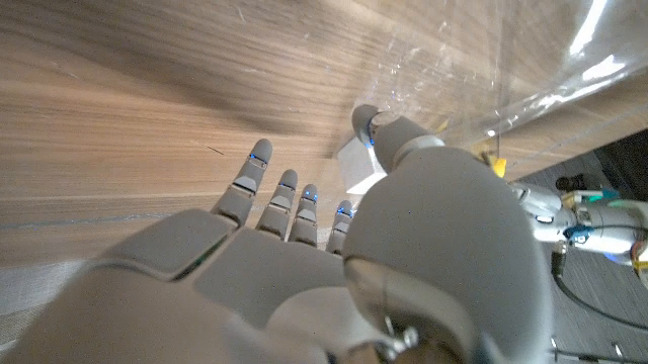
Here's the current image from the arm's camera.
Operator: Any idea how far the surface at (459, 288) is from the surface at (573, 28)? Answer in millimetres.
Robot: ~276 mm
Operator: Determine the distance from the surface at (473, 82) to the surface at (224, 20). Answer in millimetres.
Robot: ~230 mm
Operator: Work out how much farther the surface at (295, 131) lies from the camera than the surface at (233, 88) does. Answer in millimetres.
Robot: ~66 mm
